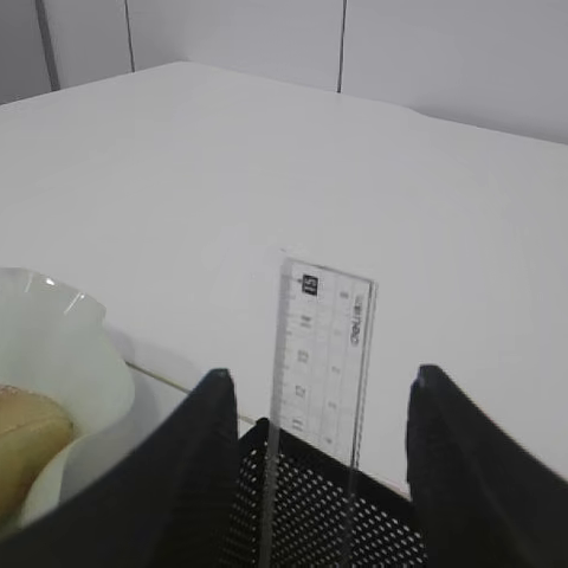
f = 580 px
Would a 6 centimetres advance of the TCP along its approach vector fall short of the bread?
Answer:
Yes.
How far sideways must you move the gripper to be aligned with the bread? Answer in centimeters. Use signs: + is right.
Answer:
-12.3
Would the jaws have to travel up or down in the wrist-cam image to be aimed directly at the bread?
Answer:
down
